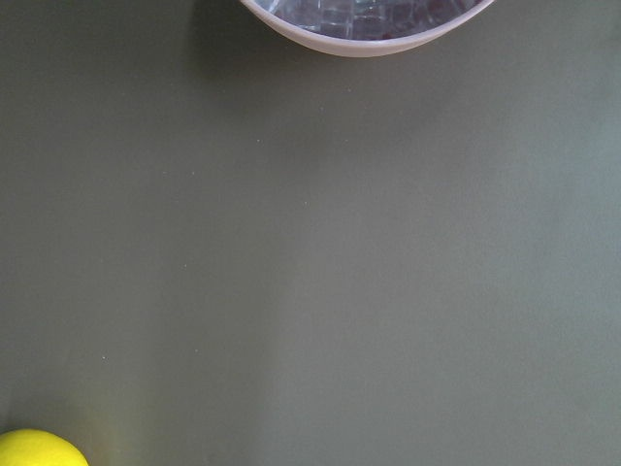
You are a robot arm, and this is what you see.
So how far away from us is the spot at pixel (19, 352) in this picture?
It's 345mm away.
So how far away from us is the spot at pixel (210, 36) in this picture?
It's 331mm away.
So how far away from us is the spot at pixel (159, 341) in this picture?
It's 342mm away.
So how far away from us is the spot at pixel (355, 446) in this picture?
It's 342mm away.
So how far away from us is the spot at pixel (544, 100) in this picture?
It's 327mm away.
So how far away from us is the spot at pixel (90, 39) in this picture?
It's 333mm away.
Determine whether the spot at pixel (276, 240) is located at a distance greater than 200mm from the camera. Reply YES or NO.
YES.
